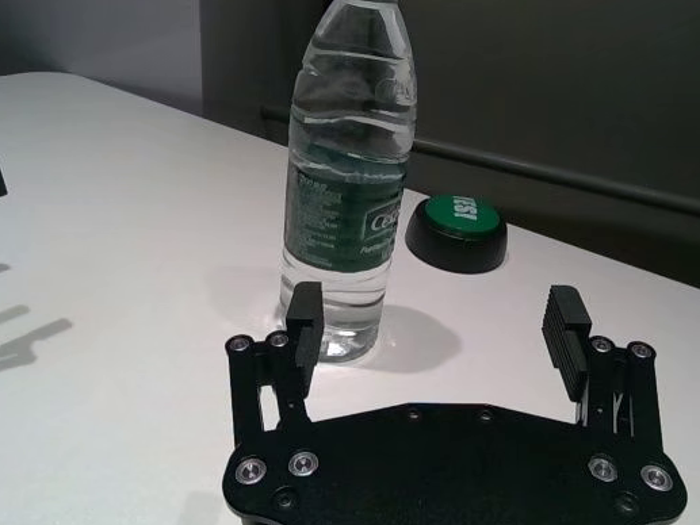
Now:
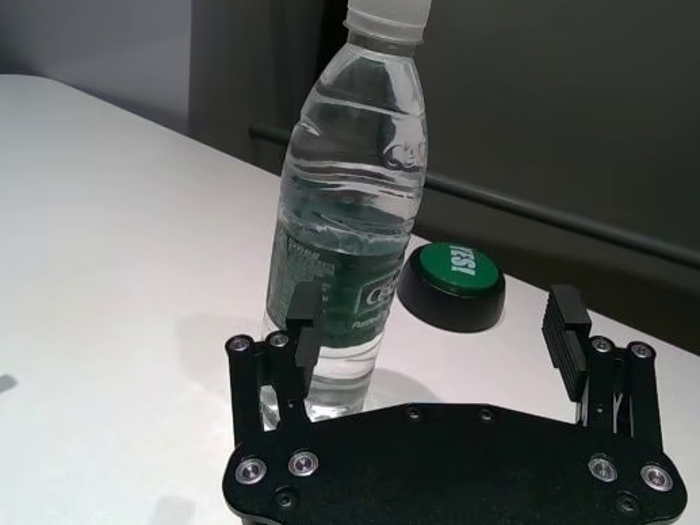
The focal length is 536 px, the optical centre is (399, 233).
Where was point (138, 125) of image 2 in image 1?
[155, 109]
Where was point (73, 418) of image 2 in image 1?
[122, 352]
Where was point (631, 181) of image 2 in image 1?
[634, 138]
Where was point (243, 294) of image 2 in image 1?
[263, 249]
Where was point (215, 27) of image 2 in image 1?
[220, 12]
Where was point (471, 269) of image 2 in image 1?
[473, 215]
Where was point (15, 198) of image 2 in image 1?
[50, 178]
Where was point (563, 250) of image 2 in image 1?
[572, 211]
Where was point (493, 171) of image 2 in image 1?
[498, 137]
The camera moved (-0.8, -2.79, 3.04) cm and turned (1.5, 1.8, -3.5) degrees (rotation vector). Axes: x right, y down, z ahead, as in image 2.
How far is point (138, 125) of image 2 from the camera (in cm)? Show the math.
In image 1: (155, 109)
Lens distortion: small
With the camera's turn undone = (155, 109) rotated by (-1.5, -1.8, 3.5) degrees = (144, 107)
Parallax in y = 107 - 125 = -18 px
Pixels from centre = 107 - 233 = -126 px
Depth = (focal length · move down - pixels from centre · move ahead) / parallax = (536 · (-2.79) - (-126) · 3.04) / (-18) = (-1495.44 - (-383.04)) / (-18) = -1112.4 / (-18) = 61.8 cm
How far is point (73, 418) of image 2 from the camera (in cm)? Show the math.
In image 1: (122, 352)
Lens distortion: small
With the camera's turn undone = (122, 352) rotated by (-1.5, -1.8, 3.5) degrees = (91, 351)
Parallax in y = 351 - 418 = -67 px
Pixels from centre = 351 - 233 = 118 px
Depth = (focal length · move down - pixels from centre · move ahead) / parallax = (536 · (-2.79) - 118 · 3.04) / (-67) = (-1495.44 - 358.72) / (-67) = -1854.16 / (-67) = 27.7 cm
